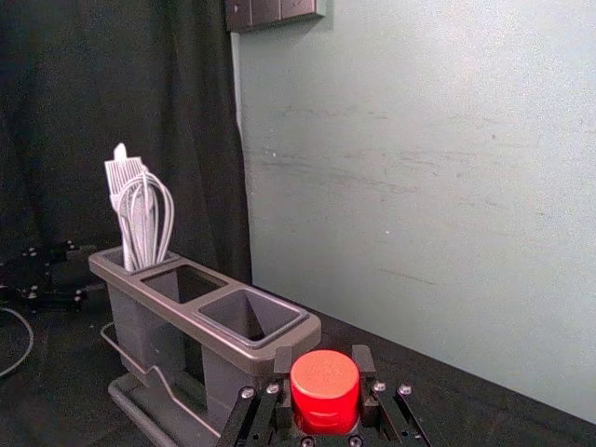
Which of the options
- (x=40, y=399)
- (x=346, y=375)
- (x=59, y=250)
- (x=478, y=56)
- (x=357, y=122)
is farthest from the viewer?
(x=357, y=122)

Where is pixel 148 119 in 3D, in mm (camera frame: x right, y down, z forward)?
(-356, -250, 871)

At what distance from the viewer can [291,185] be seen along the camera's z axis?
91.7 cm

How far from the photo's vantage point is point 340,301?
0.91 meters

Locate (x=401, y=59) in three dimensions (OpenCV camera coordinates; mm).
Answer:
(191, -304, 669)

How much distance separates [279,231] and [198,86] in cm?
41.8

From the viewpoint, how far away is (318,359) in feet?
0.47

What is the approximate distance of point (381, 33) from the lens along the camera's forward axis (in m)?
0.68

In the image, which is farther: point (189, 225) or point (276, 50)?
point (189, 225)

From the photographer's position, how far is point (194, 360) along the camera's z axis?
445mm

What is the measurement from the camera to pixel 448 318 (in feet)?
2.42

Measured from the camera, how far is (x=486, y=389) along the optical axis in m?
0.40

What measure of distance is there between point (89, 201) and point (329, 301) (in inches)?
24.46

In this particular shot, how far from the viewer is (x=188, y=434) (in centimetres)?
34.0

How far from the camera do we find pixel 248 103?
942 millimetres

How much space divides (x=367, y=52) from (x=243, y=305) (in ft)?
2.00

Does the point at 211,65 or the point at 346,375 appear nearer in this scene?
the point at 346,375

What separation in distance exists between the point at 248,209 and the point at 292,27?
475 mm

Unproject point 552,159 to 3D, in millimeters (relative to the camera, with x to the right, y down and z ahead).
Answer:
(396, -101, 565)

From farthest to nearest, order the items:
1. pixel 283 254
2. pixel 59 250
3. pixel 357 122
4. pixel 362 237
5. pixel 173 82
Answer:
pixel 283 254 > pixel 173 82 > pixel 362 237 > pixel 357 122 > pixel 59 250

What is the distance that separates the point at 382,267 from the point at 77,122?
73.6 cm

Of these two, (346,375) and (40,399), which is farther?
(40,399)

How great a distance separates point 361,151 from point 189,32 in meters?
0.50
